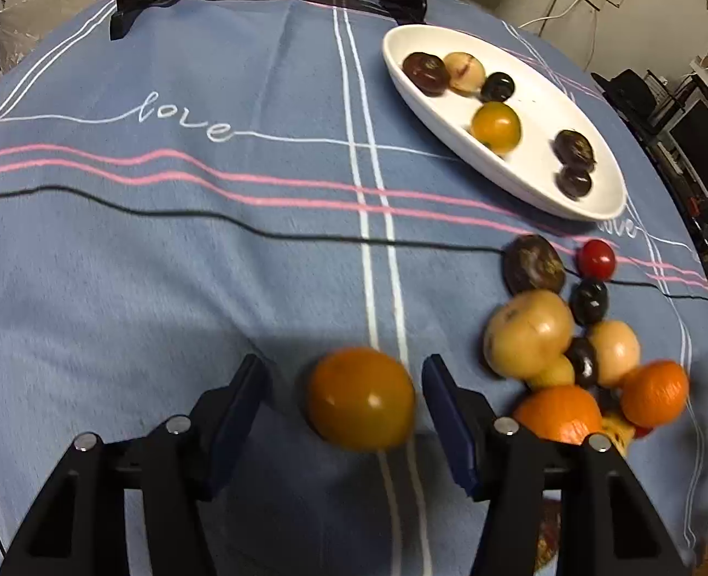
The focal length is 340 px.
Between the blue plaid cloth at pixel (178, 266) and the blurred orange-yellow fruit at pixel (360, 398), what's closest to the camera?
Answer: blurred orange-yellow fruit
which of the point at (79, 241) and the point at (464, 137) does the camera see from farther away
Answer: point at (464, 137)
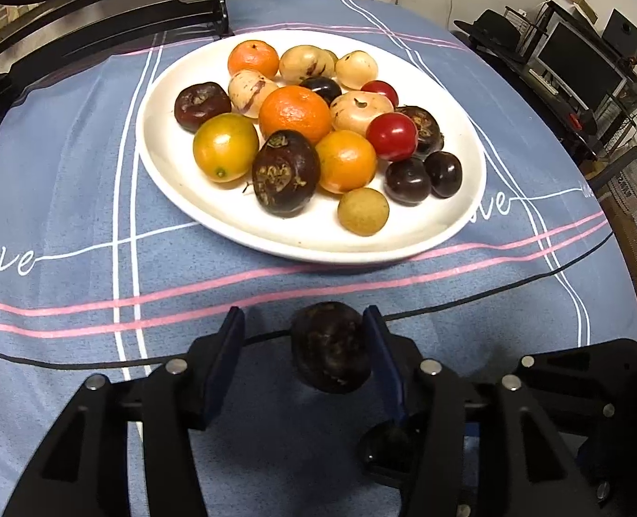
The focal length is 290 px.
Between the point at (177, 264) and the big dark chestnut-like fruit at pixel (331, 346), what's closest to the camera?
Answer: big dark chestnut-like fruit at pixel (331, 346)
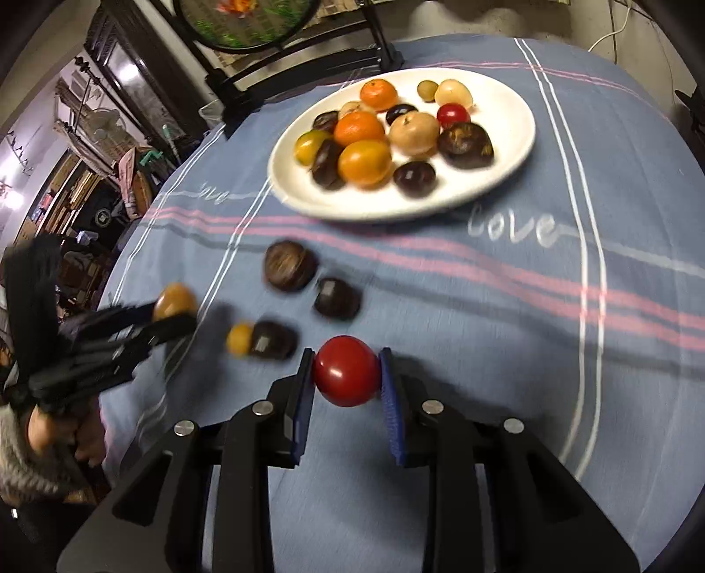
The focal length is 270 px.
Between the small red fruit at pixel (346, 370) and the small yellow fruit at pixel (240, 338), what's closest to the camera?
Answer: small red fruit
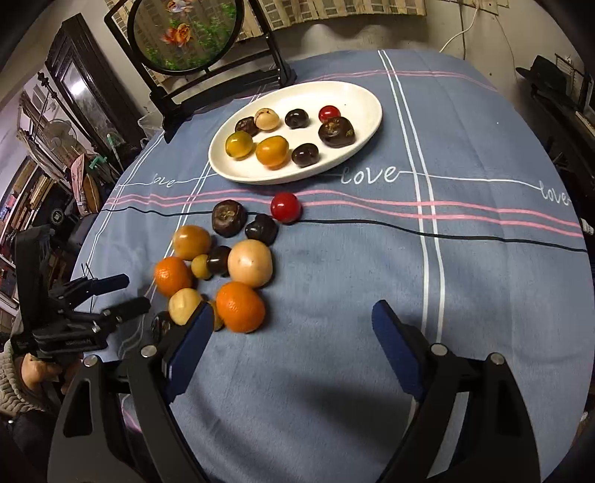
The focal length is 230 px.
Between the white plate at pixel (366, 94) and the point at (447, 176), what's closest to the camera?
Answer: point at (447, 176)
